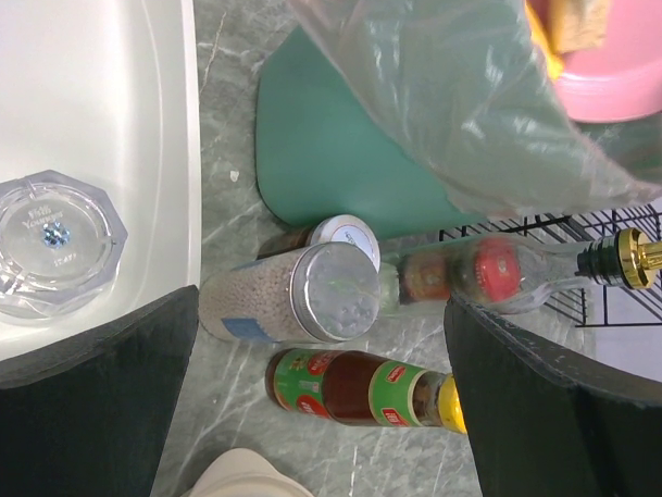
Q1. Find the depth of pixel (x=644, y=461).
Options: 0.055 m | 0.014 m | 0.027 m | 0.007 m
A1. 0.055 m

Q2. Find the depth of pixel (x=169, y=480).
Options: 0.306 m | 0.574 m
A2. 0.306 m

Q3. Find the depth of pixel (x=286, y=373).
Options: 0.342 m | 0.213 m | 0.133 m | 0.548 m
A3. 0.342 m

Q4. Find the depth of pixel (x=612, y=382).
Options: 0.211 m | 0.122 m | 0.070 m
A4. 0.070 m

